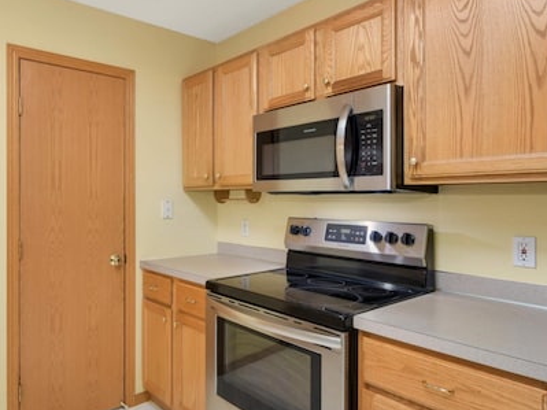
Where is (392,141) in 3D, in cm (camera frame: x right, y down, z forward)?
(44, -24, 171)

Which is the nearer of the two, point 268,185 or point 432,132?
point 432,132

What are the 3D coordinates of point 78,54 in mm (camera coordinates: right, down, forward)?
(-1095, -851, 2259)

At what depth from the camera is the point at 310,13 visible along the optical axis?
2.42 metres

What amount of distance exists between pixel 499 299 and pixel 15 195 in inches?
86.6

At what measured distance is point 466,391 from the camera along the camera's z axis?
1.28 meters

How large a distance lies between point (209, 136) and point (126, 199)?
24.7 inches

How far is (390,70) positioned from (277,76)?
0.61m

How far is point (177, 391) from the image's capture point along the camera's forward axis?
7.49ft

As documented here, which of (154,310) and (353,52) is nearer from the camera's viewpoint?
(353,52)

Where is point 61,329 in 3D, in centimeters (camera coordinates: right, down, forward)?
(-116, 69, 220)

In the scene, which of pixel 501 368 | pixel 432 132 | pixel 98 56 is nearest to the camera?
pixel 501 368

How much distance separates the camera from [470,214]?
188 centimetres

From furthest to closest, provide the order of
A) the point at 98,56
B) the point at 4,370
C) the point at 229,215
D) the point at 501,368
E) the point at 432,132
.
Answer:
1. the point at 229,215
2. the point at 98,56
3. the point at 4,370
4. the point at 432,132
5. the point at 501,368

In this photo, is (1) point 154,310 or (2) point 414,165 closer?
(2) point 414,165

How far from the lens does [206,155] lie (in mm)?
2581

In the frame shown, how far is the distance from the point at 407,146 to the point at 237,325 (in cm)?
101

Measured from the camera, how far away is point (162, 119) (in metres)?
2.66

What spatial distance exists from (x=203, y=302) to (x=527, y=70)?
62.0 inches

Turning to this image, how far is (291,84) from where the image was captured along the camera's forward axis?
2101mm

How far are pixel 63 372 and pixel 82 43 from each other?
1845mm

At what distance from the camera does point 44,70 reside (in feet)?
6.93

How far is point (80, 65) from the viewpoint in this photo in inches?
88.8
